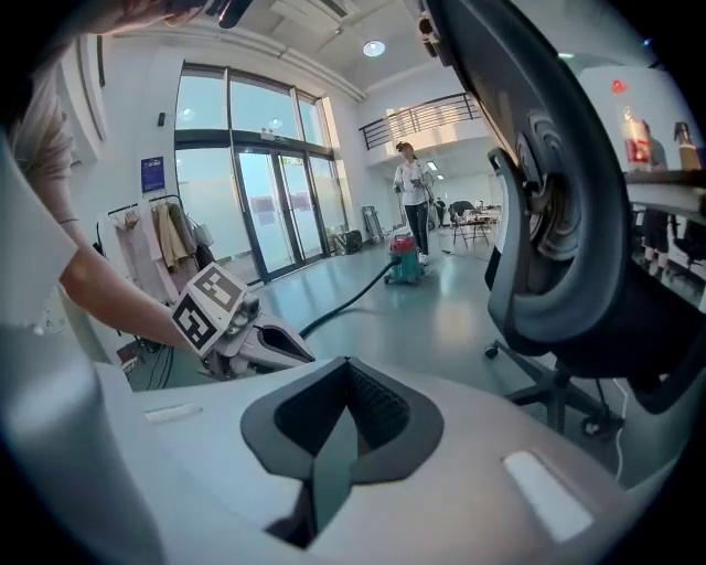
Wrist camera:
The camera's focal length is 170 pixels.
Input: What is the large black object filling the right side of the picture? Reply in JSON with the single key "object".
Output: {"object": "chair"}
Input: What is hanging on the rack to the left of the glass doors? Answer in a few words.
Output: Clothes
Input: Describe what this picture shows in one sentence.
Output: A fisheye view from a gripper shows a bright, high-ceilinged room with large glass doors, a black chair close by on the right, a person standing near a red and green machine, and another person's arm beside a gripper with black-and-white markers on the left.
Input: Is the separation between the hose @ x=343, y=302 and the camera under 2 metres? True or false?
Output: true
